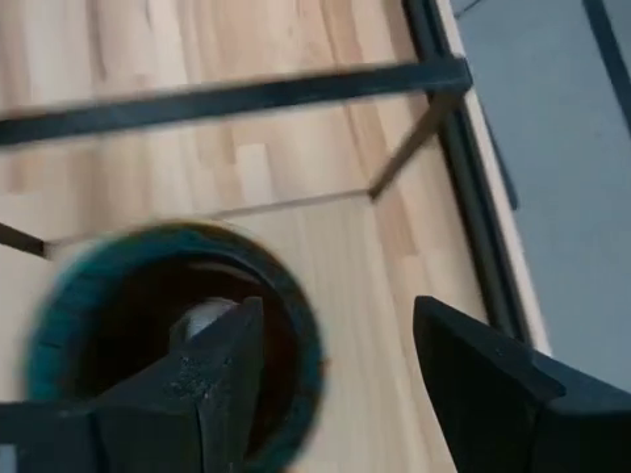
depth to the point at <214, 409>: 65 millimeters
depth order the point at <24, 292> vs the point at <249, 356> - farther: The point at <24, 292>
the point at <155, 204> observed depth: 301 millimeters
depth of the point at <367, 130>: 330 millimeters
true distance the point at <249, 356> to the point at <367, 130>: 271 millimeters
measured distance the point at <214, 409> to the point at <490, 251>: 278 millimeters
distance between the point at <24, 292> and the point at <157, 72>: 184 millimeters
the point at <157, 72> z-depth: 320 millimeters
